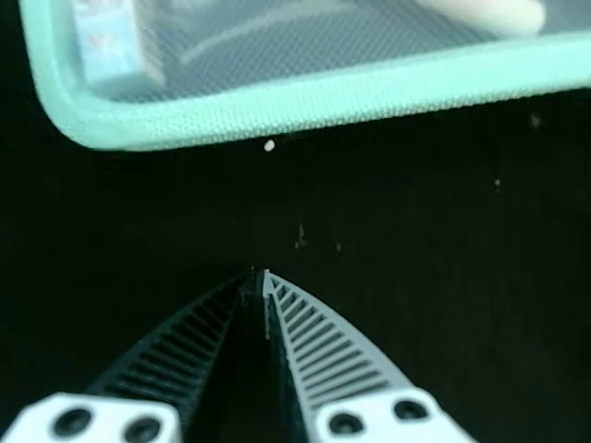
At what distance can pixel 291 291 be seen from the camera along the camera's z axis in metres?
0.12

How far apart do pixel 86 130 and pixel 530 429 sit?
173 millimetres

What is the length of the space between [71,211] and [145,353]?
0.08 meters

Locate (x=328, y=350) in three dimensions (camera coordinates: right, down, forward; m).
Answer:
(0.008, 0.031, 0.097)

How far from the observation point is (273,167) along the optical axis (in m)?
0.15

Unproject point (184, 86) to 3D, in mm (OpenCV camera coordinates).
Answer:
(-34, -40, 128)

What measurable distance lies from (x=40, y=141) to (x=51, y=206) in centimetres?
2.4

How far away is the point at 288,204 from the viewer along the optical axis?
14.7cm

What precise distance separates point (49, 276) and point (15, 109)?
0.205 ft

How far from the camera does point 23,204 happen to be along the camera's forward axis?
0.15 metres

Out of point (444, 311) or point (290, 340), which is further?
point (444, 311)

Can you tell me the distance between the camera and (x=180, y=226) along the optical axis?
14.9 cm

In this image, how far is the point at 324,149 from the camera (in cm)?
14.6

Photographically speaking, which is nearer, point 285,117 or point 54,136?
point 285,117

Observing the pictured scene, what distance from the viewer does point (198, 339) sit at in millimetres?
102

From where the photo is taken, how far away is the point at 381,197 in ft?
0.48

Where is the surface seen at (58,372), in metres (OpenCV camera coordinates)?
(-0.087, 0.057, 0.154)

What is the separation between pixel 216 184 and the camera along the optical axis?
14.8 centimetres

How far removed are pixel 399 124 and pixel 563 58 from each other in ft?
0.16

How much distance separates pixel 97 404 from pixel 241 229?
0.08m
